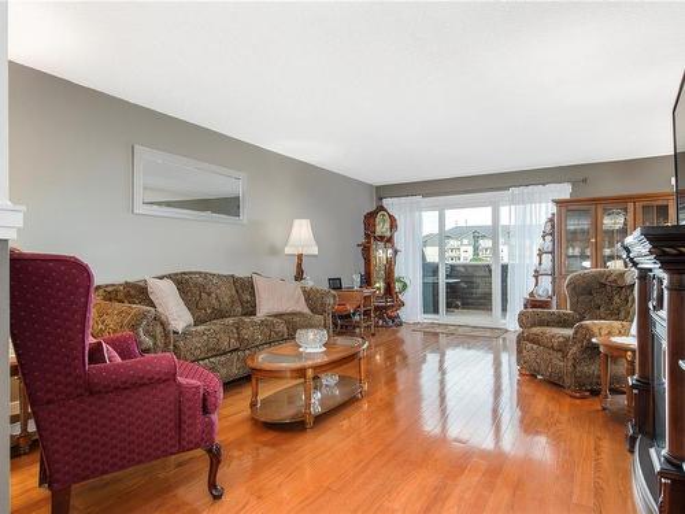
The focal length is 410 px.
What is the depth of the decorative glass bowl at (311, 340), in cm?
285.5
